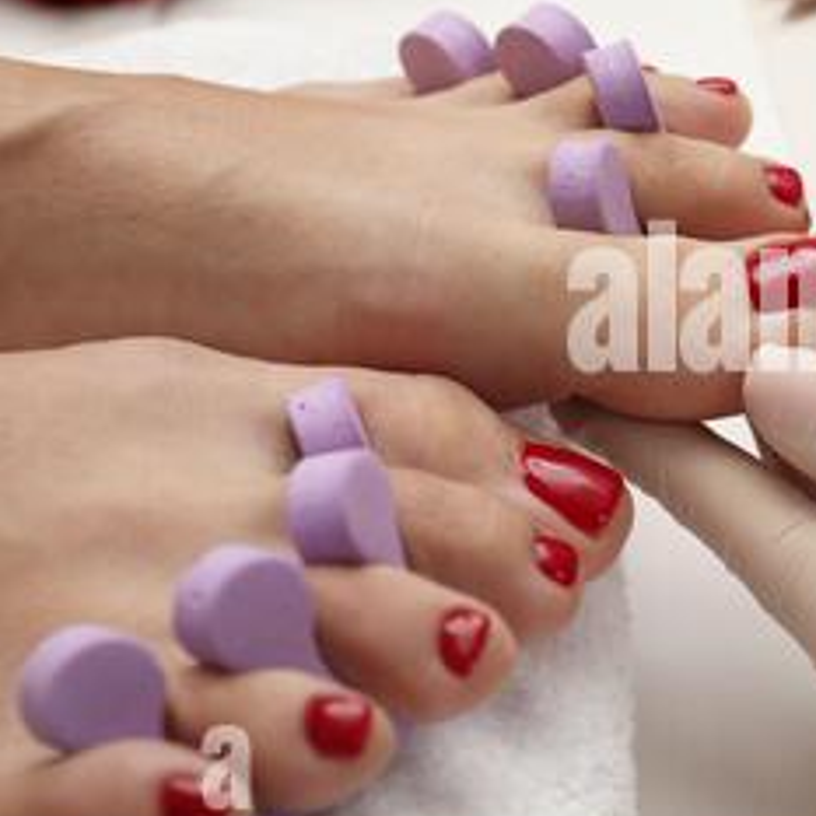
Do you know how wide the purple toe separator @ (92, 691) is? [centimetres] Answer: 2.6 centimetres
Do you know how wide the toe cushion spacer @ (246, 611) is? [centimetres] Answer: 2.4 centimetres
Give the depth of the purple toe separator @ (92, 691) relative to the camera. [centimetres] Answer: 60.5 centimetres
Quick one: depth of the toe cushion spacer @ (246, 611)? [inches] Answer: 24.5 inches
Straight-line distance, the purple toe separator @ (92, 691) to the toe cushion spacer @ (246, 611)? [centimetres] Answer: 3.4 centimetres
